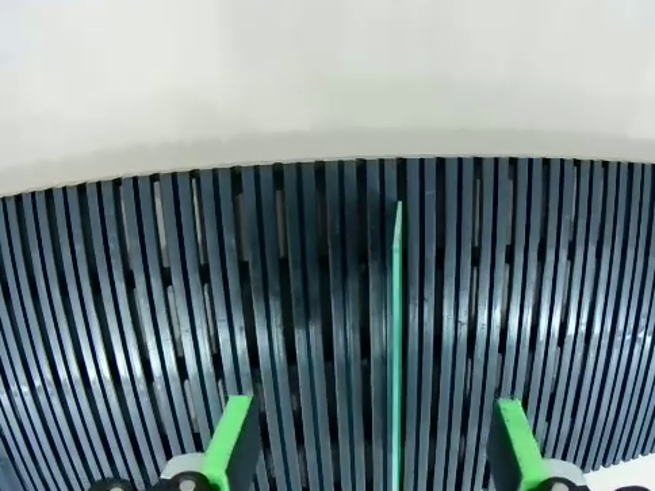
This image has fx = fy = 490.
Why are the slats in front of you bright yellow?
They aren't; they're dark grey.
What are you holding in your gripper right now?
Nothing; the fingers are apart and empty.
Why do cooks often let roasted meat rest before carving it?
Resting helps the meat hold on to its juices when it's cut.
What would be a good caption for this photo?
Open gripper over dark ridged slats
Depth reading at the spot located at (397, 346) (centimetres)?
19.5 centimetres.
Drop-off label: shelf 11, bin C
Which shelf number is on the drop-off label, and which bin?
Shelf 11, bin C
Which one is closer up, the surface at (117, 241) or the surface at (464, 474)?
The surface at (117, 241).
